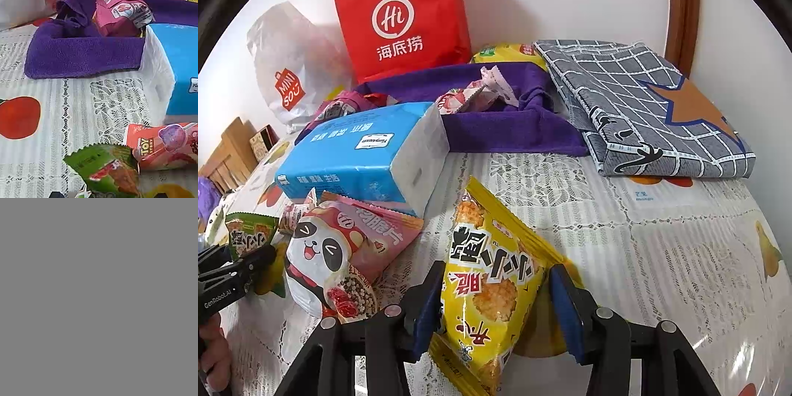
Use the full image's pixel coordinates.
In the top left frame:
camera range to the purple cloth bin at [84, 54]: 0.199 m
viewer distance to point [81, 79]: 0.211 m
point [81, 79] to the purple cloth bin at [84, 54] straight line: 0.025 m
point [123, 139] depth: 0.150 m
